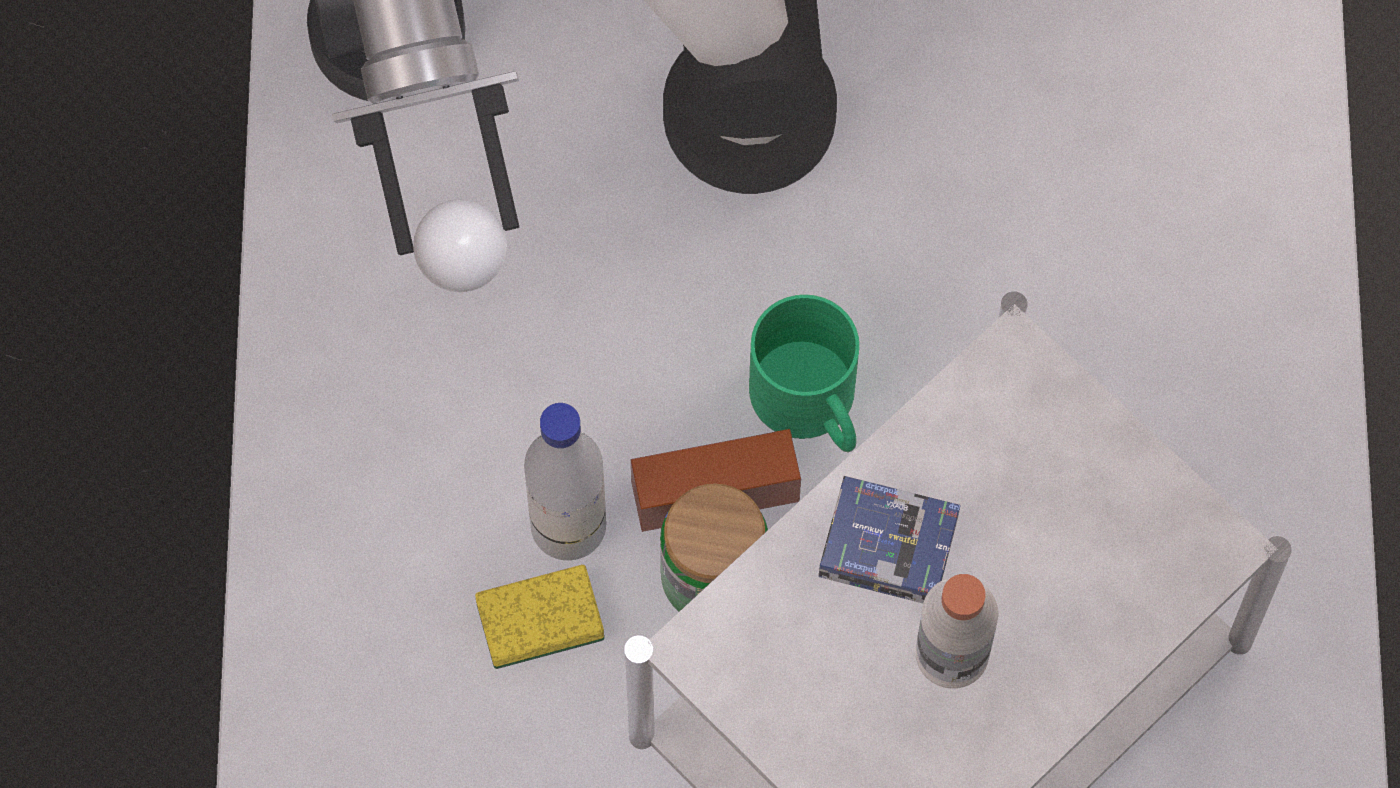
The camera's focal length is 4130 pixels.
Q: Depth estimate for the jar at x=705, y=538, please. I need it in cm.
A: 314
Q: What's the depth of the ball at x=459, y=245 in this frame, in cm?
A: 292
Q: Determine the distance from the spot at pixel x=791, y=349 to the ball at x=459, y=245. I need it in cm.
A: 47
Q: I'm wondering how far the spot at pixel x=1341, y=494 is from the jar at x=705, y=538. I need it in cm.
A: 52
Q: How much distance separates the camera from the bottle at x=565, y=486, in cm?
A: 311
